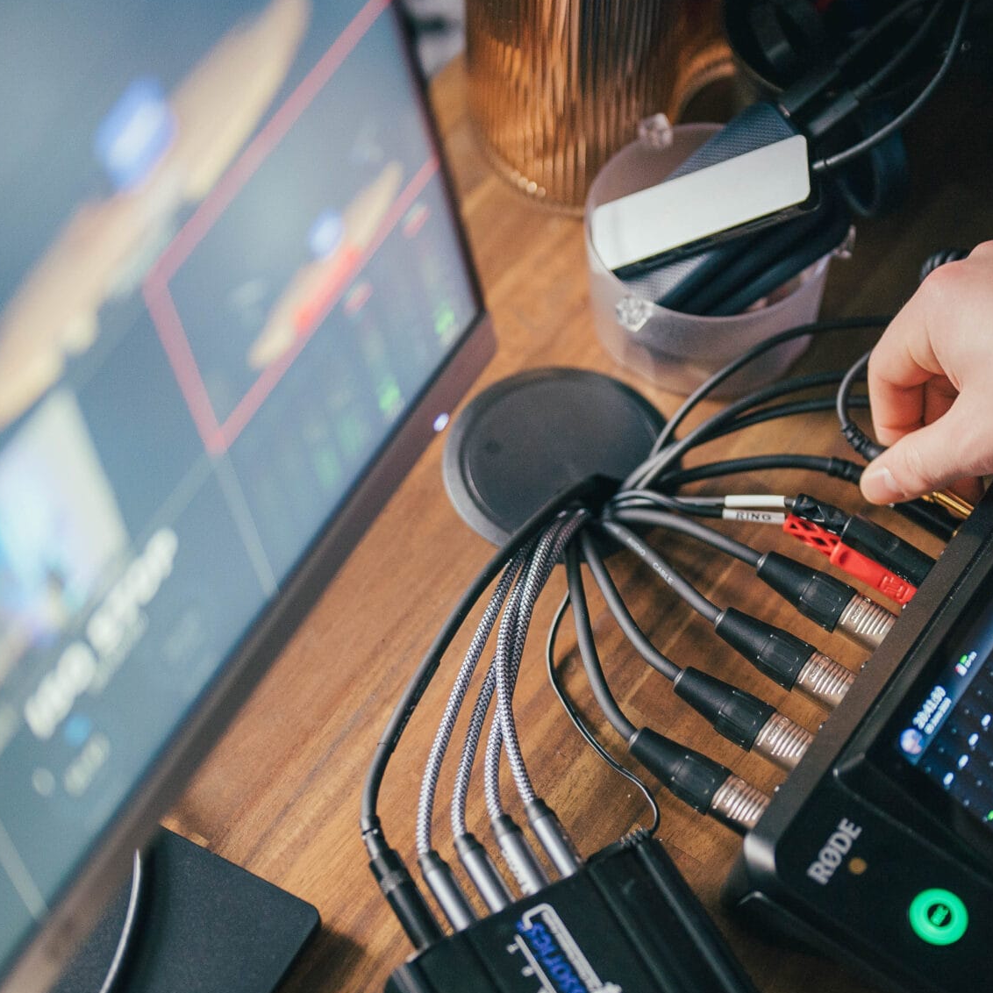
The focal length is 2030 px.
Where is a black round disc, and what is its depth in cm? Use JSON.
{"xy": [541, 444], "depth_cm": 76.4}
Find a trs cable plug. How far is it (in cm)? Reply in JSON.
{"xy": [701, 781], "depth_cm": 66.5}
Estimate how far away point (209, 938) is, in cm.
66.3
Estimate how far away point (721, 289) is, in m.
0.75
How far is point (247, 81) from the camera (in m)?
0.53
